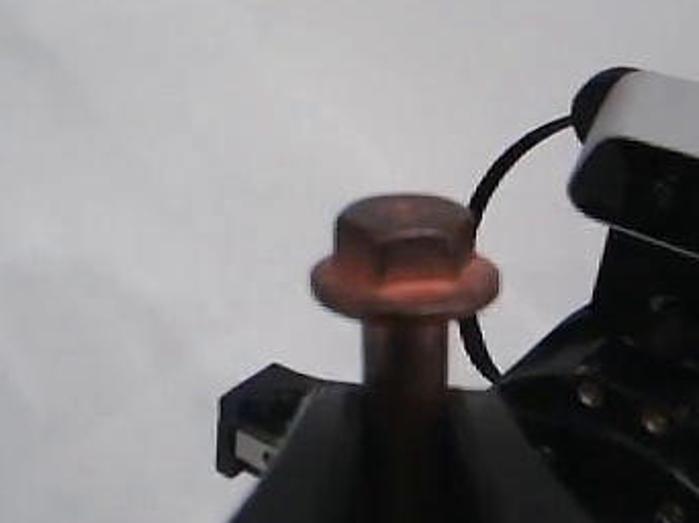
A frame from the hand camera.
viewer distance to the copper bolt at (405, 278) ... 10.7 centimetres
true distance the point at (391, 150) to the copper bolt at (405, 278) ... 66.1 centimetres
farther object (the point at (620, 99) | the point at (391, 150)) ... the point at (391, 150)
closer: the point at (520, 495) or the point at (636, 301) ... the point at (520, 495)
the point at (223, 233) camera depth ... 56.7 centimetres
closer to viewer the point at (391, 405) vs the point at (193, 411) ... the point at (391, 405)
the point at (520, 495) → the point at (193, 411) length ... 37.8 centimetres
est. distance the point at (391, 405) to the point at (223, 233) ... 46.6 centimetres
